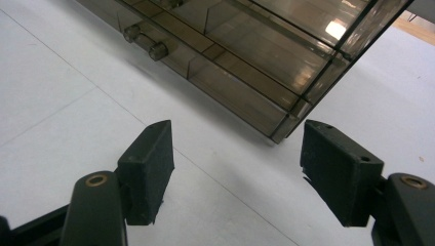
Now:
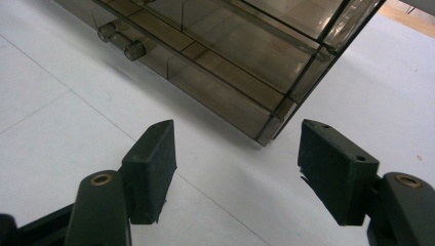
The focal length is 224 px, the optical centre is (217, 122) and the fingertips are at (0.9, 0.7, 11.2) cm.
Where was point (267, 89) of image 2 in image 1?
[282, 90]
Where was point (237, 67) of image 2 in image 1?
[254, 68]
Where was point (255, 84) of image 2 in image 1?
[272, 85]
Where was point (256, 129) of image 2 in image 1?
[271, 128]
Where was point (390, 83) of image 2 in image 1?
[394, 88]
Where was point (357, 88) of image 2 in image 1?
[363, 92]
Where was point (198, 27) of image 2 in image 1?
[219, 30]
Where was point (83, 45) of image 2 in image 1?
[107, 45]
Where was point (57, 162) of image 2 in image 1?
[88, 153]
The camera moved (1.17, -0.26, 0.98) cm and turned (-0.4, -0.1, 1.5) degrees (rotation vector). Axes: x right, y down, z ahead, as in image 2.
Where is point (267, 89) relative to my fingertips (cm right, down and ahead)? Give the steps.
In image 1: (282, 90)
Lens distortion: small
Without the rotation = (282, 90) rotated by (0.4, 0.1, -1.5) degrees = (282, 87)
Disparity in x = 282 − 267 = 15 px
Pixels from centre = 282 − 217 = 65 px
Depth = (focal length × move right − pixels from centre × move ahead) ÷ disparity = (224 × 1.17 − 65 × 0.98) ÷ 15 = (262.08 − 63.7) ÷ 15 = 198.38 ÷ 15 = 13.2 cm
Right of the camera = (x − centre x) × depth ÷ focal length = (267 − 217) × 13.2 ÷ 224 = 2.9 cm
Down from the camera = (y − centre y) × depth ÷ focal length = (89 − 122) × 13.2 ÷ 224 = -1.9 cm
From the fingertips = (right, down, depth) − fingertips = (2.9, -1.9, 13.2) − (0.9, 0.7, 11.2) = (2.0, -2.6, 2.0) cm
Between the fingers? no
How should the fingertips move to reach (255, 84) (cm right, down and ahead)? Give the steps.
In image 1: (272, 85)
Lens distortion: small
Without the rotation = (272, 85) rotated by (0.4, 0.1, -1.5) degrees = (271, 82)
Disparity in x = 271 − 255 = 16 px
Pixels from centre = 271 − 217 = 54 px
Depth = (focal length × move right − pixels from centre × move ahead) ÷ disparity = (224 × 1.17 − 54 × 0.98) ÷ 16 = (262.08 − 52.92) ÷ 16 = 209.16 ÷ 16 = 13.1 cm
Right of the camera = (x − centre x) × depth ÷ focal length = (255 − 217) × 13.1 ÷ 224 = 2.2 cm
Down from the camera = (y − centre y) × depth ÷ focal length = (84 − 122) × 13.1 ÷ 224 = -2.2 cm
From the fingertips = (right, down, depth) − fingertips = (2.2, -2.2, 13.1) − (0.9, 0.7, 11.2) = (1.3, -2.9, 1.9) cm
Between the fingers? no
